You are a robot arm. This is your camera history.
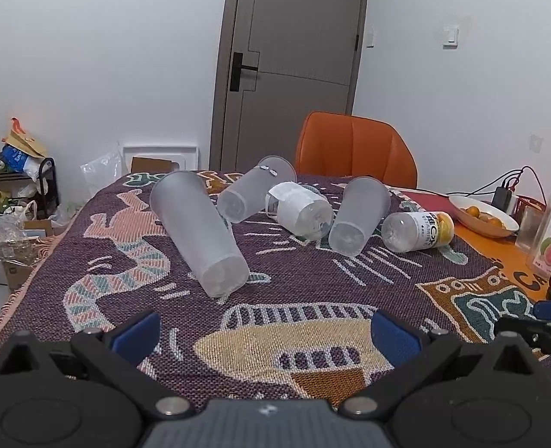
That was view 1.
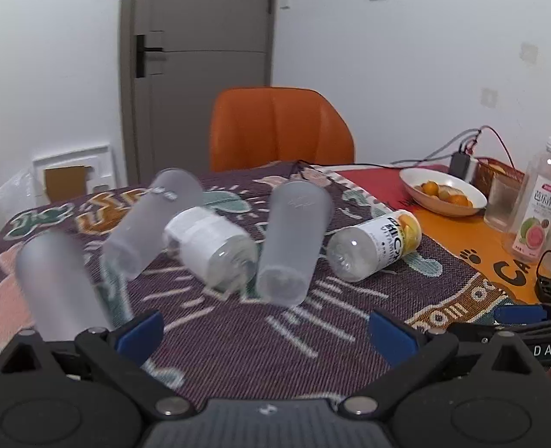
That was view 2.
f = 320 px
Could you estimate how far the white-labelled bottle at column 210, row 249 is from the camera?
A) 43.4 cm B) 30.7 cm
B)
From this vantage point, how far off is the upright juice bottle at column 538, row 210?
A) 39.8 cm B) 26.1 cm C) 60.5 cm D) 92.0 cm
A)
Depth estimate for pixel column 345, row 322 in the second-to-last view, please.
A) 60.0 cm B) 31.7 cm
B)
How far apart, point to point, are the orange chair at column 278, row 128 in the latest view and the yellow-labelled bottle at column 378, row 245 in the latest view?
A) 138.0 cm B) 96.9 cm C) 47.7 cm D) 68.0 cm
D)
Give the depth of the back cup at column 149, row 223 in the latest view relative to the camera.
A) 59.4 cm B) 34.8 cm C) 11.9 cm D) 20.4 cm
B)
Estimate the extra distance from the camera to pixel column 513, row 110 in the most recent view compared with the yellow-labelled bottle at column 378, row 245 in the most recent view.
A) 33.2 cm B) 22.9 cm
A)
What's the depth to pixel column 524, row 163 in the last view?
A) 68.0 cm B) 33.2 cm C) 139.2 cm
A)
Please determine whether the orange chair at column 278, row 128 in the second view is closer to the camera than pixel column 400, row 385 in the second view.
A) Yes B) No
B)
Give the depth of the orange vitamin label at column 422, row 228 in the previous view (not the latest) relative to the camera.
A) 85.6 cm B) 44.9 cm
B)
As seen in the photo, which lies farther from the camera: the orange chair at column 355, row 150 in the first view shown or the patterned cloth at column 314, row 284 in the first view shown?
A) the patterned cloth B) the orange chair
B)
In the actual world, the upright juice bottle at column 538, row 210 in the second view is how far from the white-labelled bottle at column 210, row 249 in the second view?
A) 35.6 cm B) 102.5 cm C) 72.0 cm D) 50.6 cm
D)
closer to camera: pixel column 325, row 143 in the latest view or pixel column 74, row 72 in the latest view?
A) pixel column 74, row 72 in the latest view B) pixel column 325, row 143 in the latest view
B)
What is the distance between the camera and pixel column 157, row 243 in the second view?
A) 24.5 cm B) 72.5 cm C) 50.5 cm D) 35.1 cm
D)
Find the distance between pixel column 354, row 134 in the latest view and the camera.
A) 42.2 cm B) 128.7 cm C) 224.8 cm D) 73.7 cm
B)
